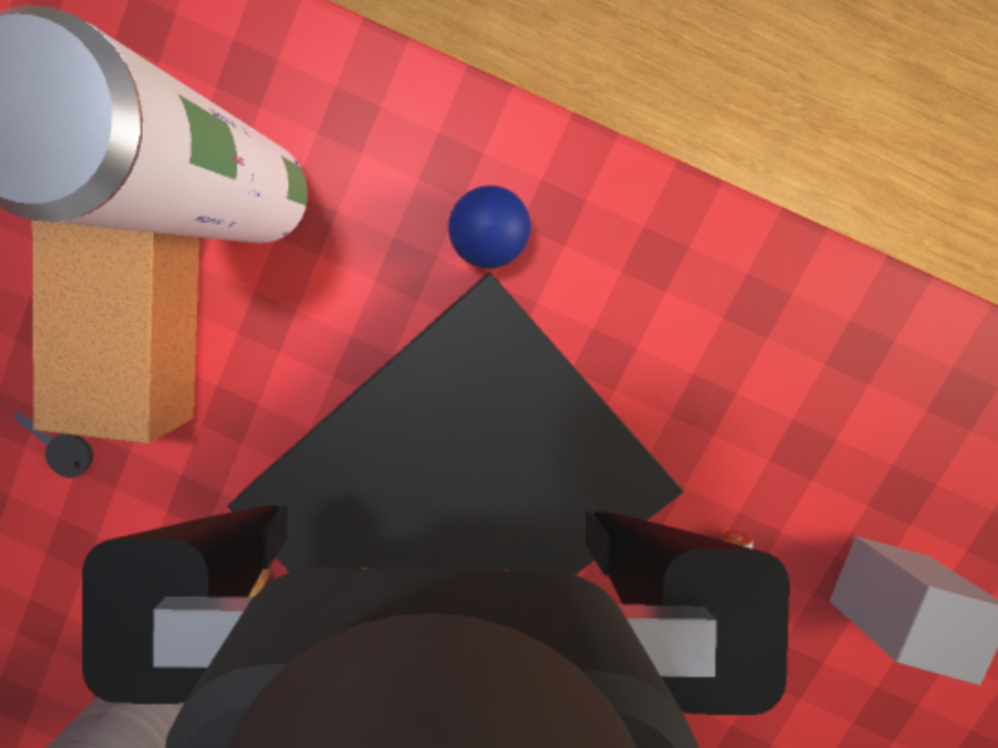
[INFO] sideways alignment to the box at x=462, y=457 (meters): 0.013 to the right
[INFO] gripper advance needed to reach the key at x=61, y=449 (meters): 0.095
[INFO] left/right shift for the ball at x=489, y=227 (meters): 0.023 to the right
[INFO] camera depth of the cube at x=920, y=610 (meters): 0.212
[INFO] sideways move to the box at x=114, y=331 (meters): 0.154 to the left
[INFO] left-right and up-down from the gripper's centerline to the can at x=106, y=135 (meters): 0.081 to the left; 0.123 up
